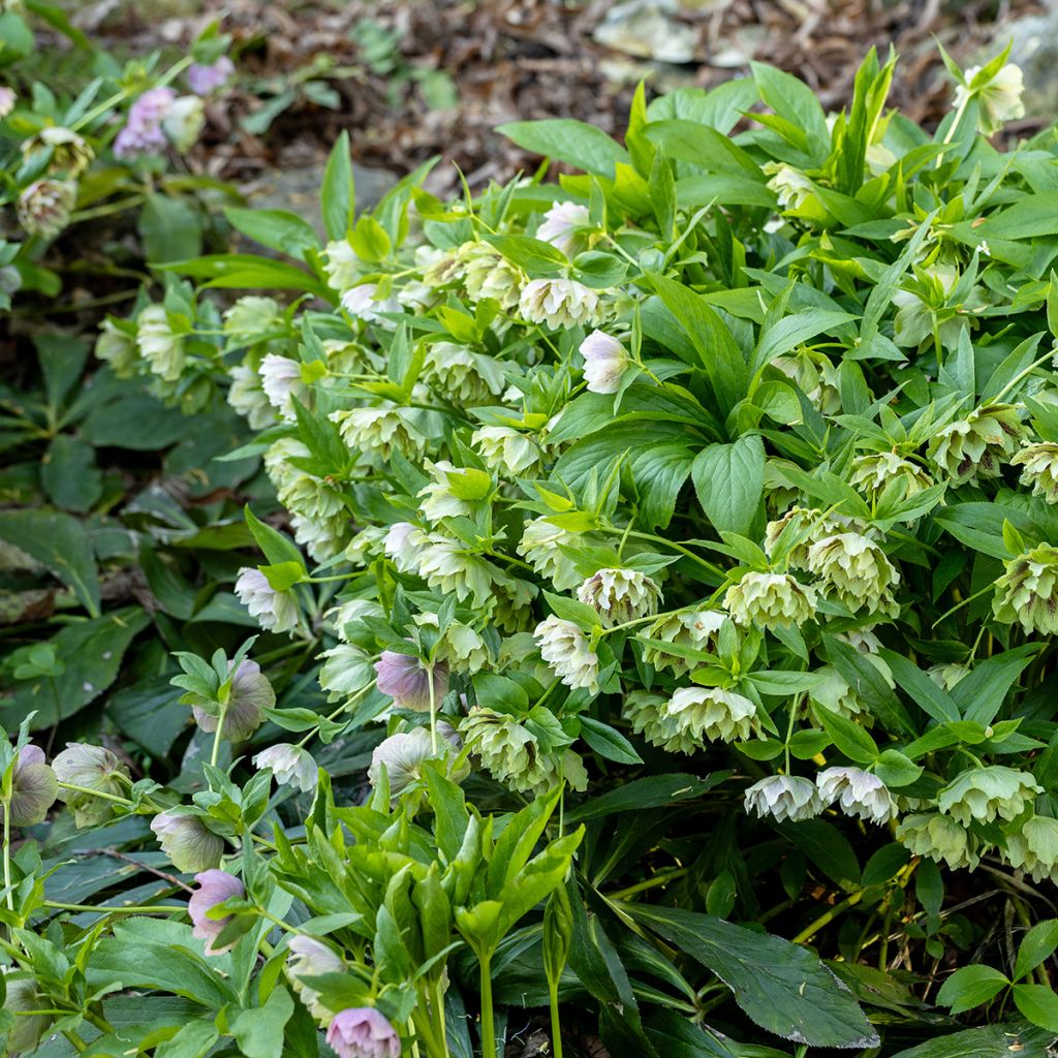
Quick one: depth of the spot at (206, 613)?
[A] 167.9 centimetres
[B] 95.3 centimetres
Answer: [A] 167.9 centimetres
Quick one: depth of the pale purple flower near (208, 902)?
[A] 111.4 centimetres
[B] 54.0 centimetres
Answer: [A] 111.4 centimetres
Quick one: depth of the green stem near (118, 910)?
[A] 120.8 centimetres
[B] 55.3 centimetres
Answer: [A] 120.8 centimetres
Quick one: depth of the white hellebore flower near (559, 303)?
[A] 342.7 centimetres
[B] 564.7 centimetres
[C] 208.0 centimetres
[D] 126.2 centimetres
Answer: [D] 126.2 centimetres
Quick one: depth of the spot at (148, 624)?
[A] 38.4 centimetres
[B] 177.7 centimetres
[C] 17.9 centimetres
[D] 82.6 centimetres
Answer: [B] 177.7 centimetres
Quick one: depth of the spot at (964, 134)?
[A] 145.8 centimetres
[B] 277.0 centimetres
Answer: [A] 145.8 centimetres
